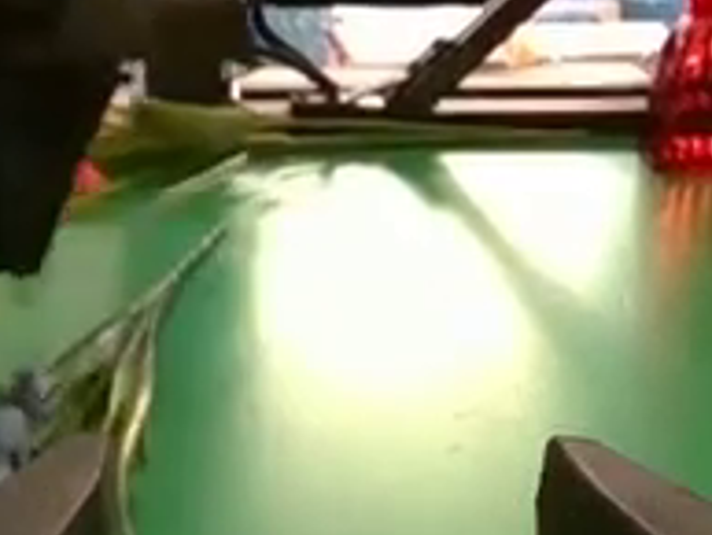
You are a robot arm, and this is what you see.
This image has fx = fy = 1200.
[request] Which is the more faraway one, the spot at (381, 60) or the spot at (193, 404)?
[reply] spot at (381, 60)
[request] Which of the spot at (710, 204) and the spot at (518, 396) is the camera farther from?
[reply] spot at (710, 204)
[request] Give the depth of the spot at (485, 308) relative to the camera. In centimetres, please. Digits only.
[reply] 54.7
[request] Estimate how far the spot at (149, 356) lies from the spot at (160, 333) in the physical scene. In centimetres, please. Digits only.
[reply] 2.8
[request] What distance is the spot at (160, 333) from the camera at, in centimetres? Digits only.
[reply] 51.0
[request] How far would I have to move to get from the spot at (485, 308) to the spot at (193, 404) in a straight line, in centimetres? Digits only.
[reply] 15.4
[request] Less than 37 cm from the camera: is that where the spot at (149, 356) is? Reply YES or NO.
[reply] NO
